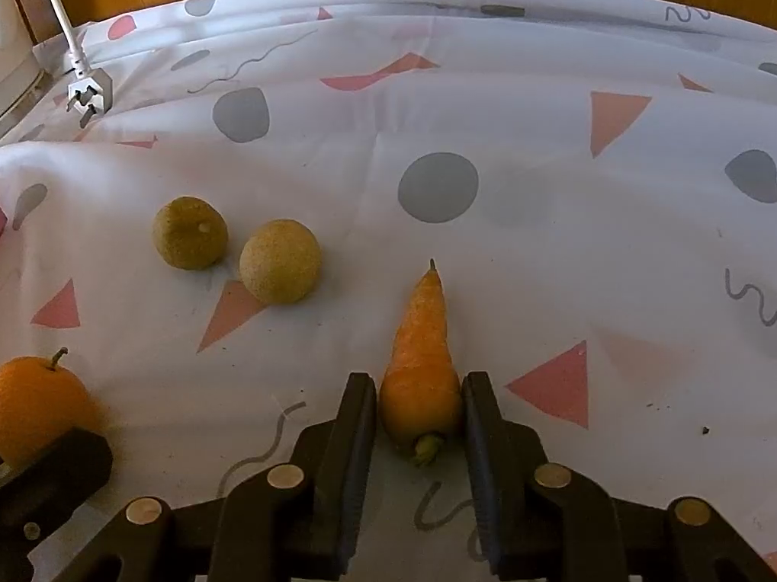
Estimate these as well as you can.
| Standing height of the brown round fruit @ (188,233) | 0.023 metres |
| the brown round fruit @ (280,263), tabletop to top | 0.017 metres |
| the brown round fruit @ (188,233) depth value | 0.146 metres |
